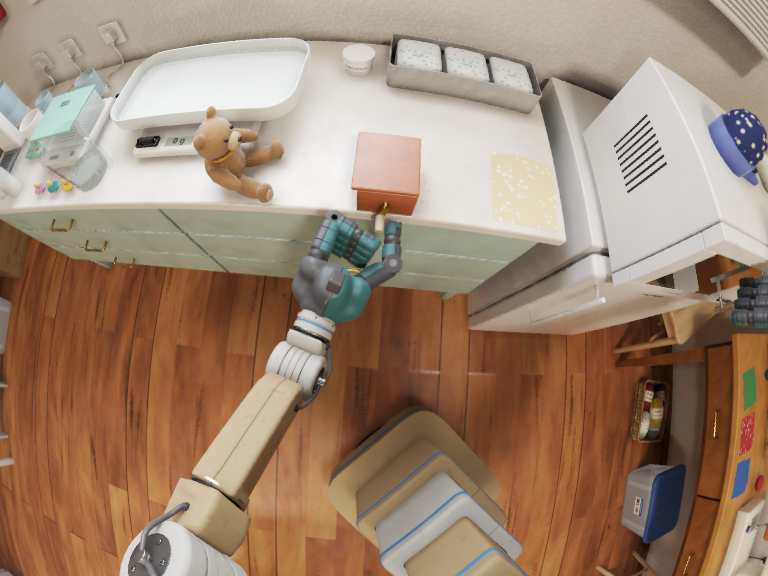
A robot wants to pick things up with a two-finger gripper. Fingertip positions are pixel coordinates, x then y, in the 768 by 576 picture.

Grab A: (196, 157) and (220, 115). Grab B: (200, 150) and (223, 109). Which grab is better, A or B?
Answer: A

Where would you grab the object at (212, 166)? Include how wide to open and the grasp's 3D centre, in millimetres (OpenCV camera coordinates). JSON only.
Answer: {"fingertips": [[198, 158], [220, 115]], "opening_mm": 90, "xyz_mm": [-281, -246, 452]}

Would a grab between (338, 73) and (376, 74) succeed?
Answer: No

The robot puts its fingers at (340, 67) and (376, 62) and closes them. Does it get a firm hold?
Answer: Yes

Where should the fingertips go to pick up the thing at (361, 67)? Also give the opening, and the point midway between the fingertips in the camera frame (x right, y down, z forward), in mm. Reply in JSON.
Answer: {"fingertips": [[339, 62], [377, 63]], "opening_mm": 90, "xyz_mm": [-59, -526, 658]}

